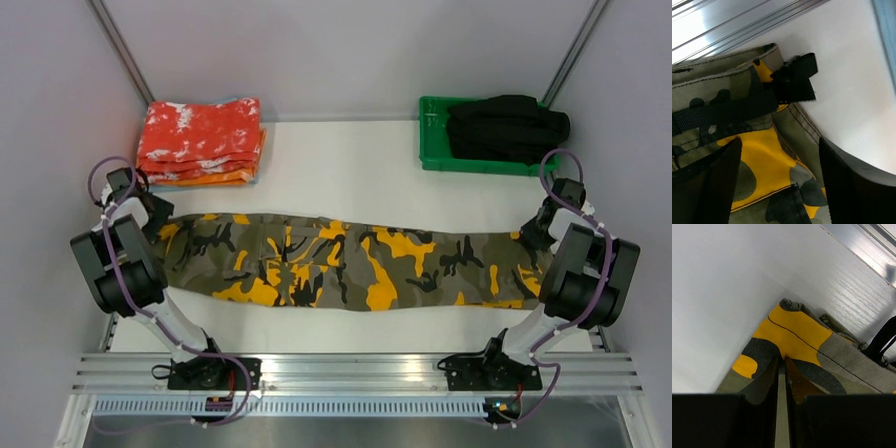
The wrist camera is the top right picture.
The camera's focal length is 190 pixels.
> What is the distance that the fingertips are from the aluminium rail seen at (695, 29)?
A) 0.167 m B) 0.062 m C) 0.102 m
C) 0.102 m
